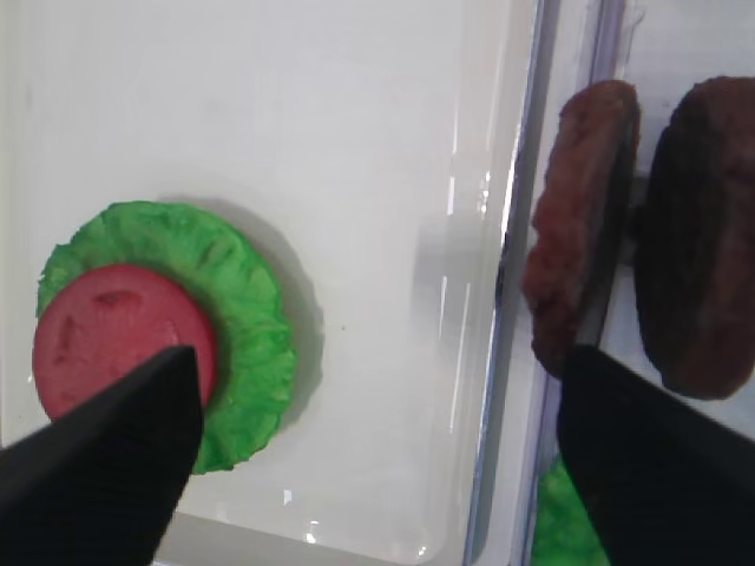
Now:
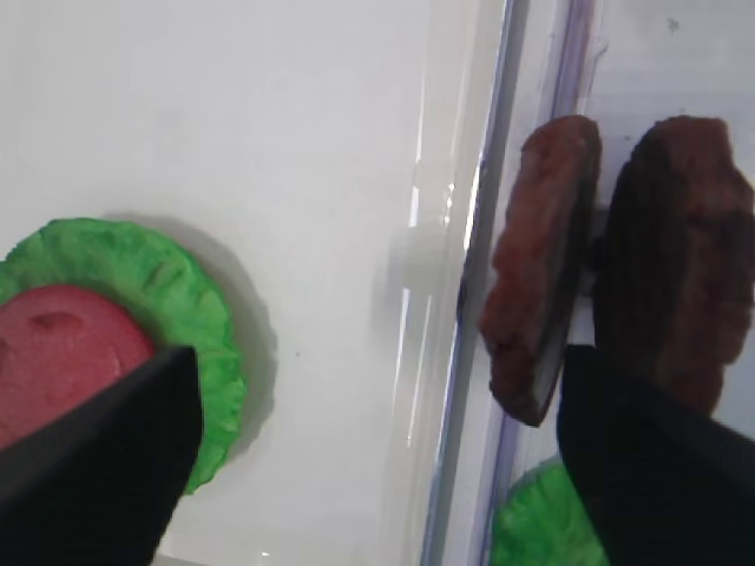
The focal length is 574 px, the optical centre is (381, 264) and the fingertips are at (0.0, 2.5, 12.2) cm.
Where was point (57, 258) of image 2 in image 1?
[117, 240]
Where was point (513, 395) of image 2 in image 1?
[555, 351]
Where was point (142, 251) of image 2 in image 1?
[195, 231]
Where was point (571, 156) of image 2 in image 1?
[609, 118]
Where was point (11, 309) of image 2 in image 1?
[75, 289]
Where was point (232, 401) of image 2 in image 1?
[283, 371]
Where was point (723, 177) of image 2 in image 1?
out of view
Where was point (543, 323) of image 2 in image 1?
[584, 280]
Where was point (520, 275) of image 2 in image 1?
[560, 234]
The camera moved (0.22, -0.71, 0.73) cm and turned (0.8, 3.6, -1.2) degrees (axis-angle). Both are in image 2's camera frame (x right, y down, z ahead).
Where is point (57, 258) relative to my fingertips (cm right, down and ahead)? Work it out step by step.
In image 1: (117, 240)
Lens distortion: small
Without the rotation = (117, 240) rotated by (-0.8, -3.6, 1.2) degrees = (73, 241)
Shift in y = 241 − 258 = -17 px
Pixels from centre = 241 − 264 = -23 px
Depth = (focal length × move down − pixels from centre × move ahead) ÷ shift = (574 × (-0.71) − (-23) × 0.73) ÷ (-17) = (-407.54 − (-16.79)) ÷ (-17) = -390.75 ÷ (-17) = 23.0 cm
Right of the camera ≈ -12.8 cm
Down from the camera ≈ -0.2 cm
From the fingertips = (right, down, depth) − fingertips = (-12.8, -0.2, 23.0) − (0.0, 2.5, 12.2) = (-12.8, -2.7, 10.8) cm
Between the fingers? no
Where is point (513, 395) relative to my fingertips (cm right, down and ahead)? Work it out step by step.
In image 1: (555, 351)
Lens distortion: small
Without the rotation = (555, 351) rotated by (-0.8, -3.6, 1.2) degrees = (515, 361)
Shift in y = 361 − 395 = -34 px
Pixels from centre = 361 − 264 = 97 px
Depth = (focal length × move down − pixels from centre × move ahead) ÷ shift = (574 × (-0.71) − 97 × 0.73) ÷ (-34) = (-407.54 − 70.81) ÷ (-34) = -478.35 ÷ (-34) = 14.1 cm
Right of the camera = (x − centre x) × depth ÷ focal length = (513 − 381) × 14.1 ÷ 574 = 3.2 cm
Down from the camera = (y − centre y) × depth ÷ focal length = (395 − 264) × 14.1 ÷ 574 = 3.2 cm
From the fingertips = (right, down, depth) − fingertips = (3.2, 3.2, 14.1) − (0.0, 2.5, 12.2) = (3.2, 0.7, 1.9) cm
Between the fingers? maybe
